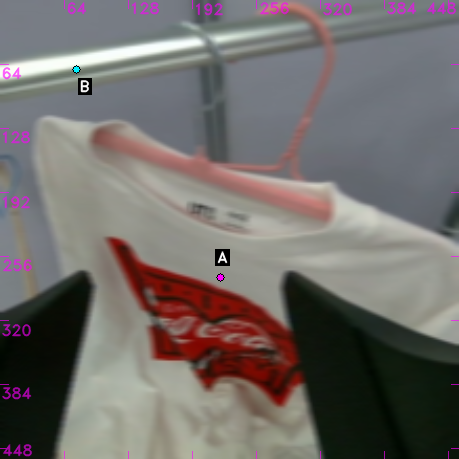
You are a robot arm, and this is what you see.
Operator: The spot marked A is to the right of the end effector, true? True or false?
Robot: True.
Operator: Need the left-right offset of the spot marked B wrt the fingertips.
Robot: Left: 5.5 cm.
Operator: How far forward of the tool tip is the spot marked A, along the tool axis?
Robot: 10.2 cm.
